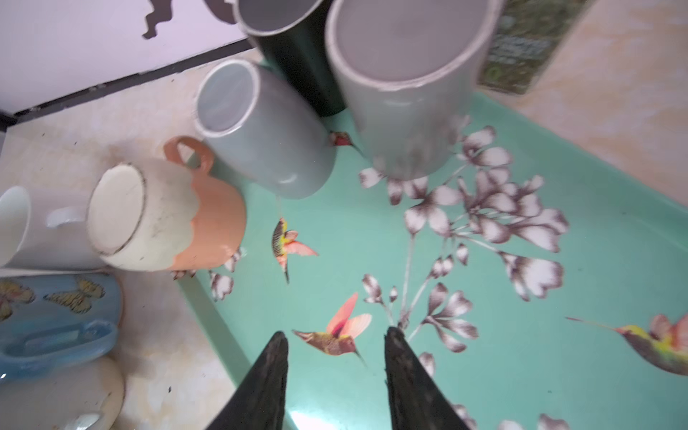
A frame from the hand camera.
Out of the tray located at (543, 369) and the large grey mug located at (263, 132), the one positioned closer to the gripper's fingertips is the large grey mug.
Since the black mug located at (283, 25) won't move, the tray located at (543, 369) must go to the left in the image to meet it.
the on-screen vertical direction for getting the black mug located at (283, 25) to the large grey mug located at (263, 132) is down
